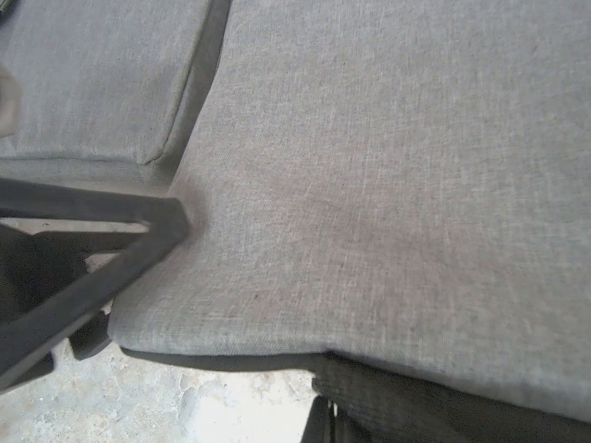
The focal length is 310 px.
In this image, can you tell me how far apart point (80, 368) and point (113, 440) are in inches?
2.35

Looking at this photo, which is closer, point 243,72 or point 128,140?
point 243,72

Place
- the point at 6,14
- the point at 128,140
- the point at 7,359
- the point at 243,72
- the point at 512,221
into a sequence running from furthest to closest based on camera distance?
the point at 6,14, the point at 128,140, the point at 243,72, the point at 7,359, the point at 512,221

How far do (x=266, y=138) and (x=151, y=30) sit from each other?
16.3 centimetres

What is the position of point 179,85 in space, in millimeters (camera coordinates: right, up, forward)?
(-77, 87, 223)

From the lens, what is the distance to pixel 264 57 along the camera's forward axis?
195mm

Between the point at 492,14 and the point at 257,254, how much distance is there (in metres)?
0.14

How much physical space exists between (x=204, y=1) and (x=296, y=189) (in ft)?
0.60

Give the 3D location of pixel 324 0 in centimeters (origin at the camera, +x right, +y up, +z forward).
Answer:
(1.8, 12.2, 18.2)

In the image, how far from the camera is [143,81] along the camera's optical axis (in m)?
0.24

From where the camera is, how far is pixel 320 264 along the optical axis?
0.11 m

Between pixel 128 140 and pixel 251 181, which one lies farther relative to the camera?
pixel 128 140

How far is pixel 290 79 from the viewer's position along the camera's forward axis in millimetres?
174

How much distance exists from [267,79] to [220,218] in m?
0.09

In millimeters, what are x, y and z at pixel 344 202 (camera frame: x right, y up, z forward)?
(20, 7, 121)

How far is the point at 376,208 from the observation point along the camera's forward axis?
0.11 m

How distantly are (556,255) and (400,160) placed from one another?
6.1 centimetres

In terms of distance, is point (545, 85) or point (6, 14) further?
point (6, 14)

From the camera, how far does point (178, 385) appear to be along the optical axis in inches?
8.56

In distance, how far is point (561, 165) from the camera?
0.09 metres

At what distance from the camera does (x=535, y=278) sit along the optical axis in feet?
0.27

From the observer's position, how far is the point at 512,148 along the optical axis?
101 millimetres

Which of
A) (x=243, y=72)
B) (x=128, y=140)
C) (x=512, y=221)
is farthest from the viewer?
(x=128, y=140)
